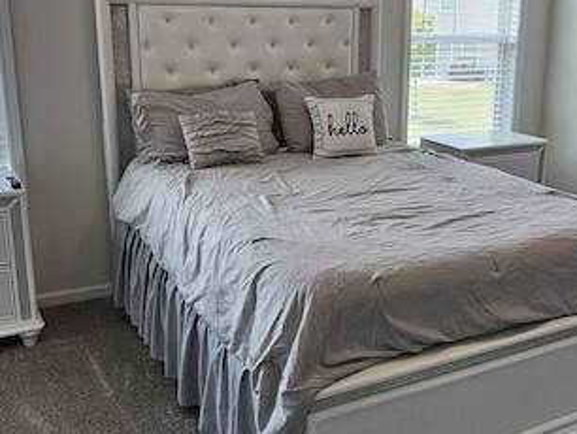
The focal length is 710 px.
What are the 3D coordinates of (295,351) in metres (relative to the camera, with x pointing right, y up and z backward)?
(0.02, -0.36, -1.93)

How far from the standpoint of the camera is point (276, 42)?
3876 millimetres

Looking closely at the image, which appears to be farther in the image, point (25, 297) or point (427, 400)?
point (25, 297)

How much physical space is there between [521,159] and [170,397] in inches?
98.9

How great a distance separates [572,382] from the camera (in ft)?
7.88

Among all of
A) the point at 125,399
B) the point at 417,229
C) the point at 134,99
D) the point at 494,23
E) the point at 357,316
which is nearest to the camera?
the point at 357,316

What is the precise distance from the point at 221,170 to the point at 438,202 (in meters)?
1.01

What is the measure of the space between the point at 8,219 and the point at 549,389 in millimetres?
2286

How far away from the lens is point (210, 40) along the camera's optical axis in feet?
12.2

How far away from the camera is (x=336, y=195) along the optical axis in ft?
9.31

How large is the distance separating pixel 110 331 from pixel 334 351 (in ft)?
5.94

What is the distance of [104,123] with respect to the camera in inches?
142

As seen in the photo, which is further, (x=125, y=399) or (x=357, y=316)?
(x=125, y=399)

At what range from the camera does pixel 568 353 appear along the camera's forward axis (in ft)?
7.73

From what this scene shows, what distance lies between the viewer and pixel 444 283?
82.7 inches

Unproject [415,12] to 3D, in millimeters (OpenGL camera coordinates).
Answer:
(795, 1273, -4340)

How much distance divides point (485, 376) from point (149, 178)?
1746 mm

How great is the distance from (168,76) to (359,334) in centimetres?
211

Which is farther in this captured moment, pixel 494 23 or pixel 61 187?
pixel 494 23

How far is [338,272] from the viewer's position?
202cm

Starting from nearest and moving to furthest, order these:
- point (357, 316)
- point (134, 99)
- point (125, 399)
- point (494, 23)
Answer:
point (357, 316) → point (125, 399) → point (134, 99) → point (494, 23)

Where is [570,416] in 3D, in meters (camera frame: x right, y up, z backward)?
(0.99, -0.70, -2.43)

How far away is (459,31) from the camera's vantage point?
452 cm
